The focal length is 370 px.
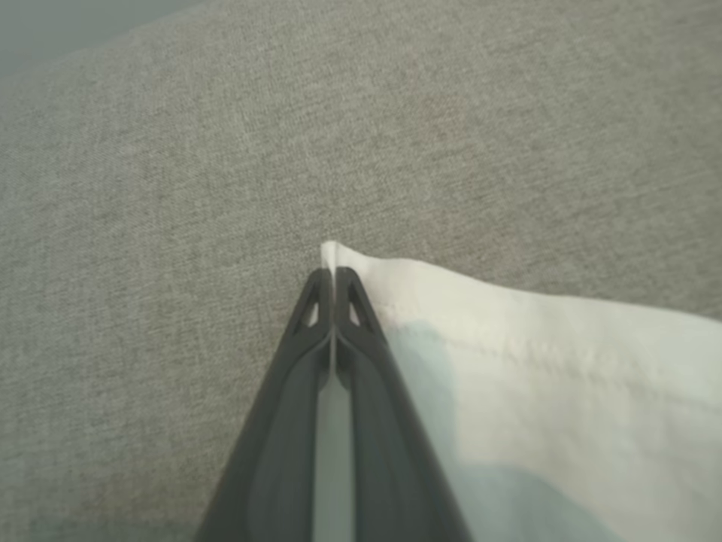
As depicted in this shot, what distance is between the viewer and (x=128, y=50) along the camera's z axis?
5.37 inches

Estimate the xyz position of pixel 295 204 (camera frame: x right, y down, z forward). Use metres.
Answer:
(-0.019, -0.020, 0.106)

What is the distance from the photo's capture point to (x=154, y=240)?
105 mm

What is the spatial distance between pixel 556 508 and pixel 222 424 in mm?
79

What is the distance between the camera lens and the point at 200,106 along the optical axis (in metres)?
0.120

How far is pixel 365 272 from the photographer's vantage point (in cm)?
9.9

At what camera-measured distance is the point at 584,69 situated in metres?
0.114

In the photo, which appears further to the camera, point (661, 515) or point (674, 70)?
point (674, 70)

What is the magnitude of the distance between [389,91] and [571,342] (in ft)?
0.287

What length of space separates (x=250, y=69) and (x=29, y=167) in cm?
8.9

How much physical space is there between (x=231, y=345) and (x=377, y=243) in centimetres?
4.8

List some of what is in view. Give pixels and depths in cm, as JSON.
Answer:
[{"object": "white sleeve", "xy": [555, 376], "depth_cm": 9.1}]

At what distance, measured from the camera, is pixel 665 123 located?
10.7cm

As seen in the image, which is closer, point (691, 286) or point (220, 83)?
point (691, 286)

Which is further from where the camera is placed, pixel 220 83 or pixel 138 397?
pixel 220 83

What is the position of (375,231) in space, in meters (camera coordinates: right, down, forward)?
(0.004, -0.011, 0.102)

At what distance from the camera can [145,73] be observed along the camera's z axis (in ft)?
0.425

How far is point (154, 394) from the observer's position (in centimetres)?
9.2
